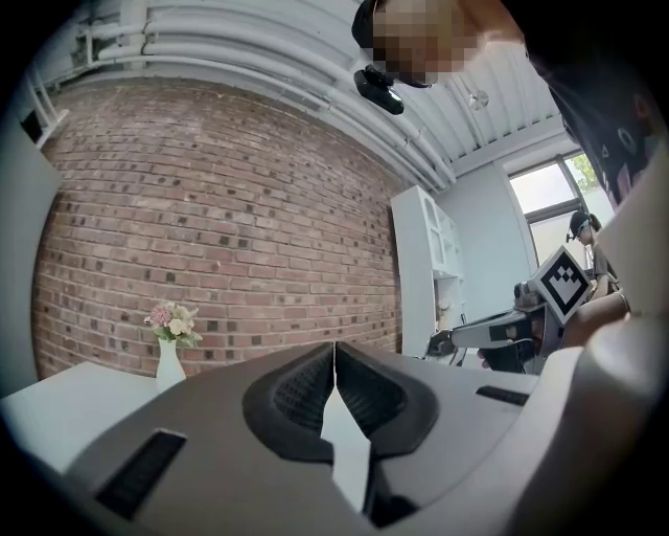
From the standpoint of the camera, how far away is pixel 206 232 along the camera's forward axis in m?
0.57

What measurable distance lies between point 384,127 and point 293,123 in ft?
2.75

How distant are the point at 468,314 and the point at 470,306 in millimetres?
110

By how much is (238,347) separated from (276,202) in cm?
72.3

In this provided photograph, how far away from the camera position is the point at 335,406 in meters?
0.42

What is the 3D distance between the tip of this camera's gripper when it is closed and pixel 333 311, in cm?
78.8

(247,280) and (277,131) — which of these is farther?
(277,131)

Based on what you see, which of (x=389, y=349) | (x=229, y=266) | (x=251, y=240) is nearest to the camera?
(x=229, y=266)

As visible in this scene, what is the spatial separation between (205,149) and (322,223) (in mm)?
792

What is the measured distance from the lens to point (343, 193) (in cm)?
108.3

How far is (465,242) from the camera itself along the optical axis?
1.77m

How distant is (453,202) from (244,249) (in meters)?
2.69

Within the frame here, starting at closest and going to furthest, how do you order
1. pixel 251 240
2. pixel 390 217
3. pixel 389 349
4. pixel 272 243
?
pixel 251 240 < pixel 272 243 < pixel 389 349 < pixel 390 217

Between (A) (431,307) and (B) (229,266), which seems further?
(A) (431,307)

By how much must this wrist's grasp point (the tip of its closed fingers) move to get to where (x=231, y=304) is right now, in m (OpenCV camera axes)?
(-0.441, 0.111, 0.483)

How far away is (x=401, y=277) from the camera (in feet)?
3.83

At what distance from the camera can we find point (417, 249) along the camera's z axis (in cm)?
108.5

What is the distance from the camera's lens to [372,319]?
102.9 cm

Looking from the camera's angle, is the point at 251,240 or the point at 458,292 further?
the point at 458,292

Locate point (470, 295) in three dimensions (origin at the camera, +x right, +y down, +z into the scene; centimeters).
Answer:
(174.3, 38.7, 162.3)

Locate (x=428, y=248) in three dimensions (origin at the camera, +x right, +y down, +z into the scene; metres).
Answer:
(0.668, -0.118, 1.021)

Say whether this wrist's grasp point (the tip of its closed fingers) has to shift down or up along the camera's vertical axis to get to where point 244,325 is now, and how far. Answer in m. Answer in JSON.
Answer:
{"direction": "down", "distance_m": 0.205}

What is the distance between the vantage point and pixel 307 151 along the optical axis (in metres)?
0.97

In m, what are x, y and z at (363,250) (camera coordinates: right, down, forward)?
(0.206, -0.102, 1.087)

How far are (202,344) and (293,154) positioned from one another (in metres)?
1.15

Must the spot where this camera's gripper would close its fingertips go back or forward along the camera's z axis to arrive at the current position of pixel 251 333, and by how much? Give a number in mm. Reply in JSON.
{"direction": "forward", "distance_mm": 506}

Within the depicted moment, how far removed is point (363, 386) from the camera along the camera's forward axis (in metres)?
0.07
